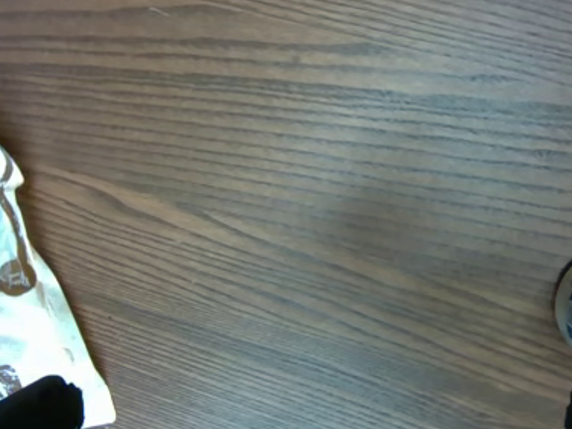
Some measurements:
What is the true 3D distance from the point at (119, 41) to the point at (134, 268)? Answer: Roughly 0.141 m
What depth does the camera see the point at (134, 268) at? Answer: Roughly 0.325 m
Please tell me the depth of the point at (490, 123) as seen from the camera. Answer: Roughly 0.268 m
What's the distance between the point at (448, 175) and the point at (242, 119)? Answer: Roughly 0.126 m
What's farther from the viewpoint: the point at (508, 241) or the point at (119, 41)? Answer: The point at (119, 41)
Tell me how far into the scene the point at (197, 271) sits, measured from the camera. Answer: Roughly 0.316 m
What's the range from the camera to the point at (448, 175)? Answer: Roughly 0.275 m
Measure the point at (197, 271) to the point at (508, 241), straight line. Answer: Roughly 0.189 m
